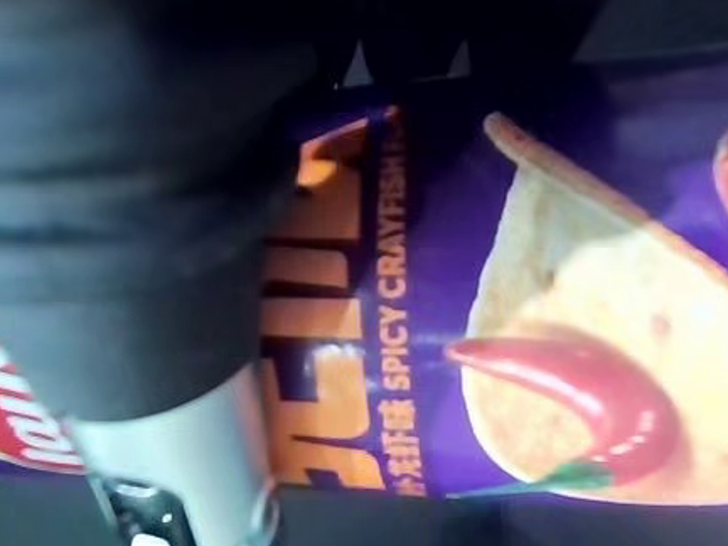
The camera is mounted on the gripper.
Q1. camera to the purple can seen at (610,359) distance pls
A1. 0.072 metres.

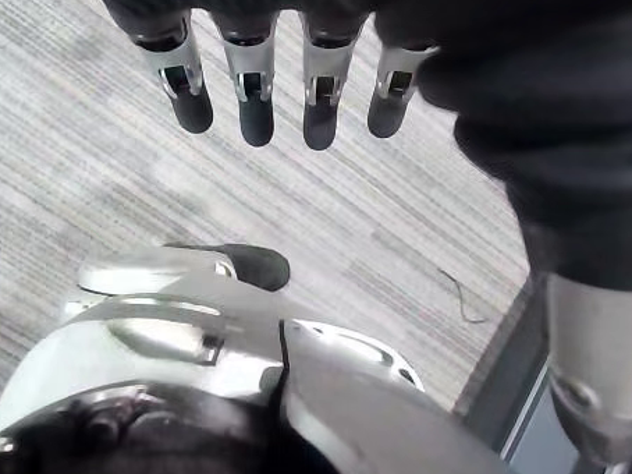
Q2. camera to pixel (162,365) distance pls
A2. 0.100 metres.

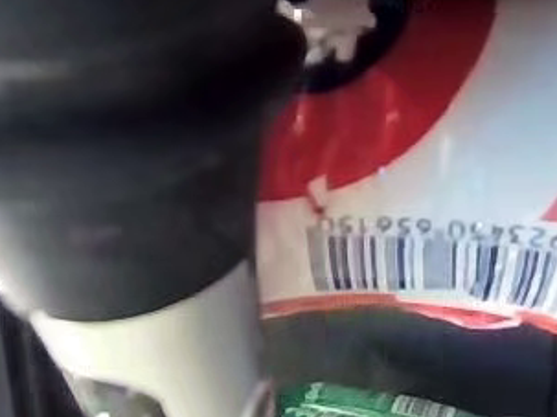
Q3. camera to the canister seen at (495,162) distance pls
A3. 0.078 metres.

